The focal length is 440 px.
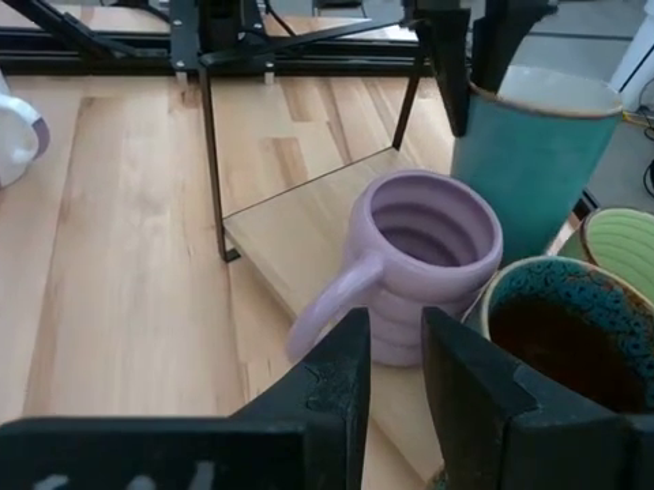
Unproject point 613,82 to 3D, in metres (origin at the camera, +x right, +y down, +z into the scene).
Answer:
(1.583, -0.900, 2.317)

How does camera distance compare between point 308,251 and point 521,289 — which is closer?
point 521,289

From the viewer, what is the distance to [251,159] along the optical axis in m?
0.481

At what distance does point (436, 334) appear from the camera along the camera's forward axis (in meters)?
0.092

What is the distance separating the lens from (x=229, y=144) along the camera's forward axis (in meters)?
0.493

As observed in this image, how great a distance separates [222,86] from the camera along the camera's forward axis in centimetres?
56.4

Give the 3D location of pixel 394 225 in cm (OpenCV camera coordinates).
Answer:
(4.4, -1.3, 28.6)

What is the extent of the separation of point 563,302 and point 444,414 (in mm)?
181

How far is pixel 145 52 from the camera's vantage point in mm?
551

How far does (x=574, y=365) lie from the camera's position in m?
0.240

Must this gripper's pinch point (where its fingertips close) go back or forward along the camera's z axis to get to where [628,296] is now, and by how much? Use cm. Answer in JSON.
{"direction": "forward", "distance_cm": 10.5}

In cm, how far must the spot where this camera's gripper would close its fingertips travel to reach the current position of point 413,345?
16.4

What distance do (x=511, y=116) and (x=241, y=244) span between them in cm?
21.5

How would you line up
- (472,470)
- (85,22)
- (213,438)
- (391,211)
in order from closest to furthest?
(213,438) < (472,470) < (391,211) < (85,22)

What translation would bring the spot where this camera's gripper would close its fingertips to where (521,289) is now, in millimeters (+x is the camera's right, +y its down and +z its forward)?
(86, 5, 122)

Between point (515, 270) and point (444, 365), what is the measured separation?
0.149 m

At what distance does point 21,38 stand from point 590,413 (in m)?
0.676

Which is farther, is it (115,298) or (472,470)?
(115,298)

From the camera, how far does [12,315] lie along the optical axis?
0.340 m

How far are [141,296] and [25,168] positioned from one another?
0.573ft

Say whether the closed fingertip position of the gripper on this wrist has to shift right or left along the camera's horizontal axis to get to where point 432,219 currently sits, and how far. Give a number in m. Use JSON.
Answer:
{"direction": "right", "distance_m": 0.050}

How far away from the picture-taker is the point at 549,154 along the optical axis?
0.249 m

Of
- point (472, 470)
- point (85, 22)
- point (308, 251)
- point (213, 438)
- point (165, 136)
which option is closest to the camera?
point (213, 438)

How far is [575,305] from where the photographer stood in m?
0.233

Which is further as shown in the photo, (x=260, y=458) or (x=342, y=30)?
(x=342, y=30)

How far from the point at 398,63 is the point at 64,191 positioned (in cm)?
45.2

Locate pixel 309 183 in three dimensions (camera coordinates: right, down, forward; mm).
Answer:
(-14, -56, 402)
